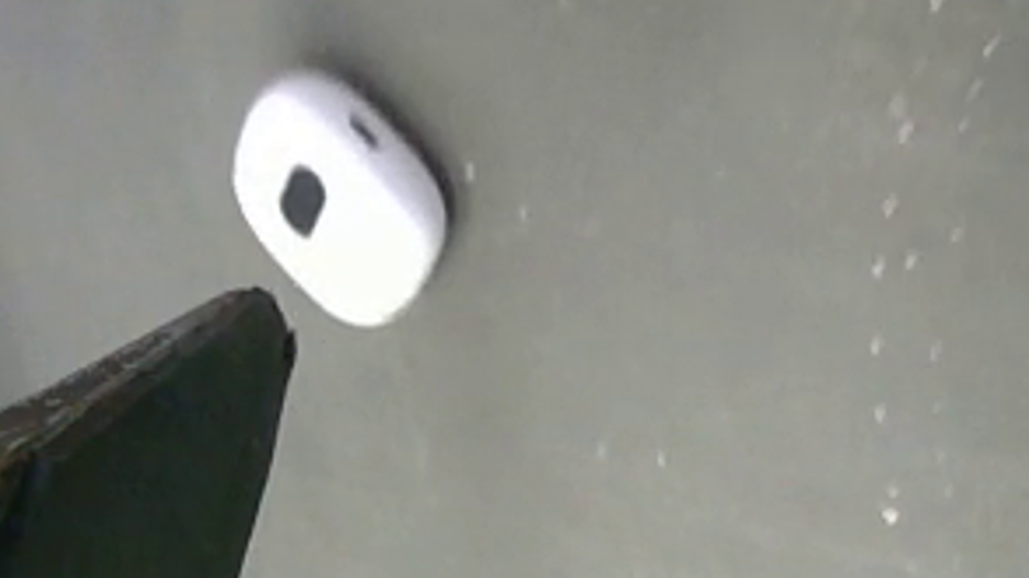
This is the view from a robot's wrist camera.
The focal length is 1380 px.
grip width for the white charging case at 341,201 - 5.3 cm
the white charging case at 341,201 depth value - 28.4 cm
